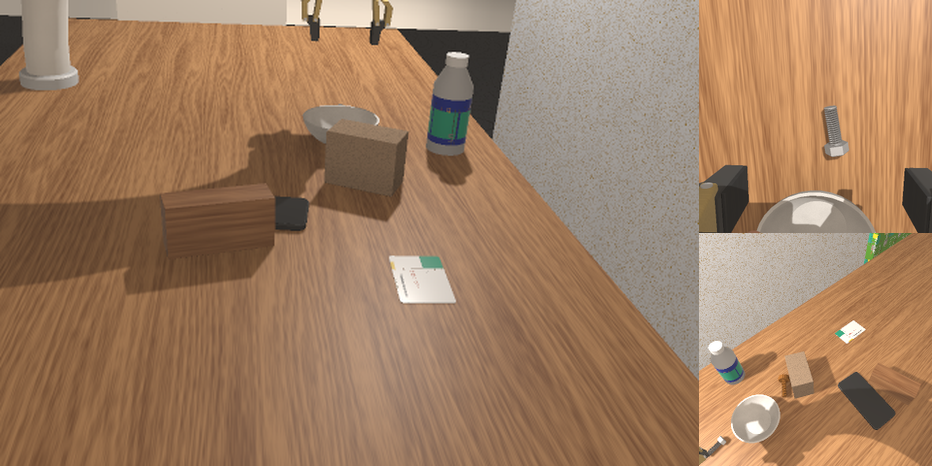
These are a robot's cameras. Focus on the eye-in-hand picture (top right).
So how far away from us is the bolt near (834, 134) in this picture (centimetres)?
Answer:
Roughly 23.7 cm.
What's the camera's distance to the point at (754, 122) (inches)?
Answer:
Looks like 10.0 in.
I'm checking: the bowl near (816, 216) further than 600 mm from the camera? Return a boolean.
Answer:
false
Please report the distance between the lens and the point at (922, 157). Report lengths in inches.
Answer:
I'd say 9.9 in.
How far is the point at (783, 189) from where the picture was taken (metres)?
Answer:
I'd estimate 0.267 m.
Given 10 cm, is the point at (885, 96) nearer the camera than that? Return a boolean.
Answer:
false
